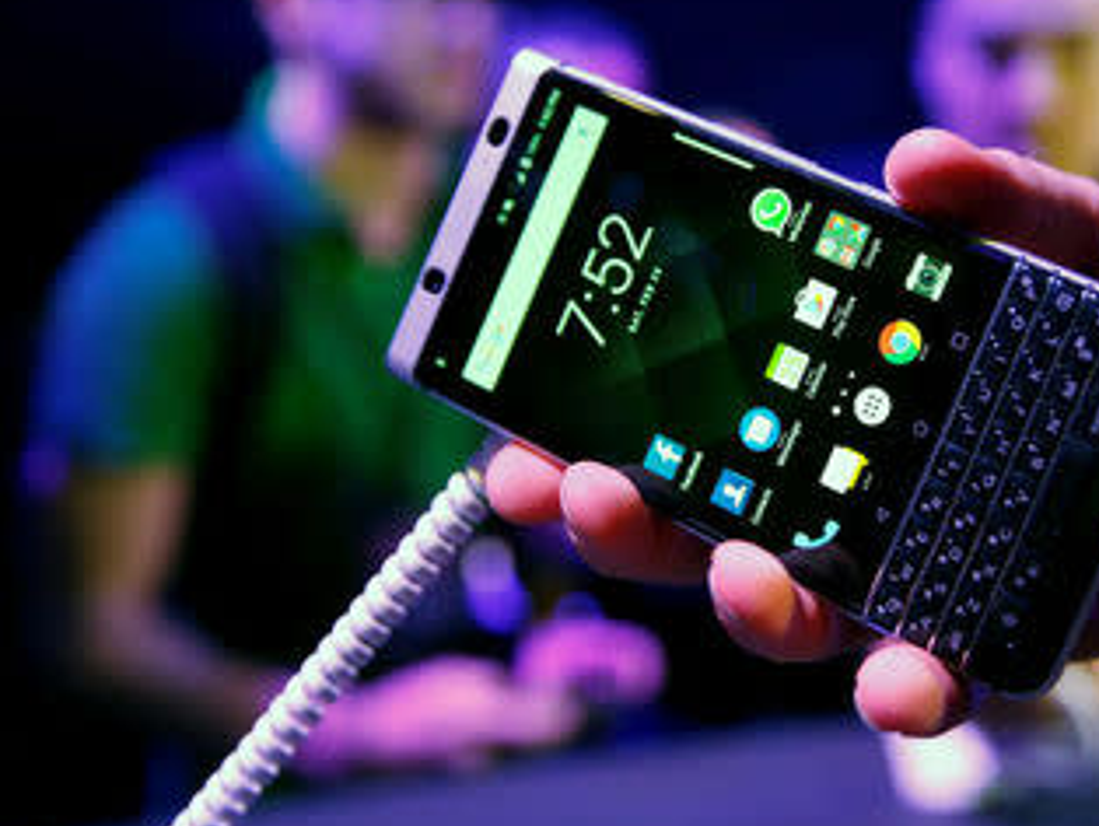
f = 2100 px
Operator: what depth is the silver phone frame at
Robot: 41.3 cm
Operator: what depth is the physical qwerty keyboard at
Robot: 38.6 cm
